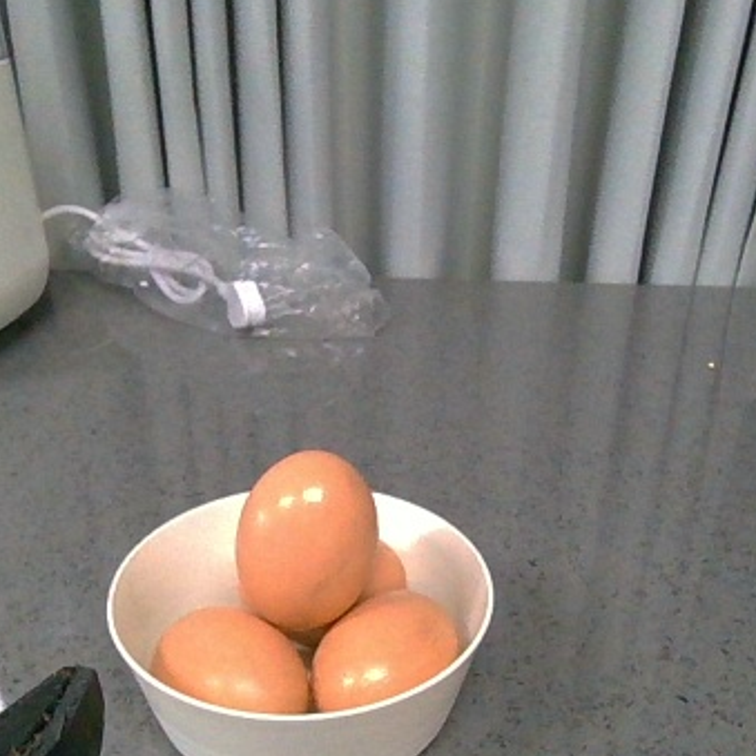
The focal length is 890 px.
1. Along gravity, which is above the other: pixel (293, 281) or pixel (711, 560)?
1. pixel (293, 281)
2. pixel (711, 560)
1.
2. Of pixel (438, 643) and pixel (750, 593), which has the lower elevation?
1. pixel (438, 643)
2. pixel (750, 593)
2.
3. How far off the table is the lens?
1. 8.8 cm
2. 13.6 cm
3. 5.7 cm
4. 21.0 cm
4.
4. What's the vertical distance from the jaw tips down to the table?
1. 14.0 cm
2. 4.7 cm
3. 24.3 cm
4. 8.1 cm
1.
